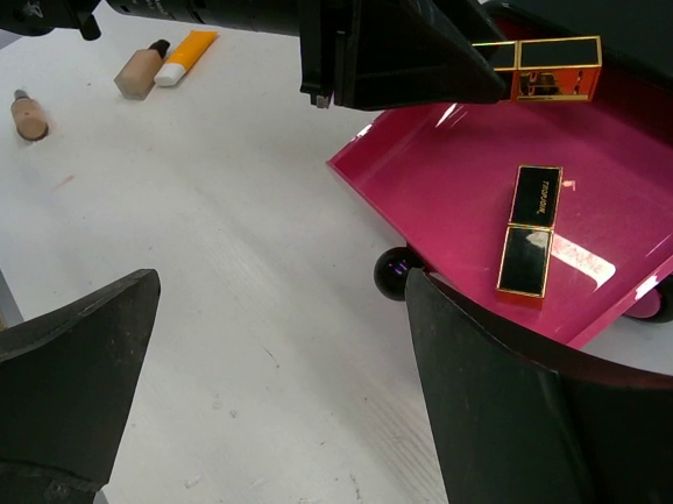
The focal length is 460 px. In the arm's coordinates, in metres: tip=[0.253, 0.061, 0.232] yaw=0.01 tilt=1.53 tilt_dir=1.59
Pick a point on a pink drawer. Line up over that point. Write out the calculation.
Pink drawer: pixel (440, 178)
Where the gripper would land: (344, 437)
Offset right in the image ≈ 0.077 m
Offset up in the image ≈ 0.121 m
Image right, in the arm's axes = (cos(yaw), sin(yaw)) = (cos(0.01), sin(0.01)) = (1.000, 0.010)
Image up, in the arm's axes = (-sin(yaw), cos(yaw)) = (-0.010, 1.000)
Move = offset right · image right + offset up · image up = 0.077 · (1.000, 0.010) + 0.121 · (-0.010, 1.000) = (0.076, 0.122) m
New position = tip + move = (0.253, 0.061) + (0.076, 0.122) = (0.329, 0.183) m
Distance to move = √(0.076² + 0.122²) = 0.144 m
Lined up already (within 0.02 m)? 0.144 ≥ 0.02, so no
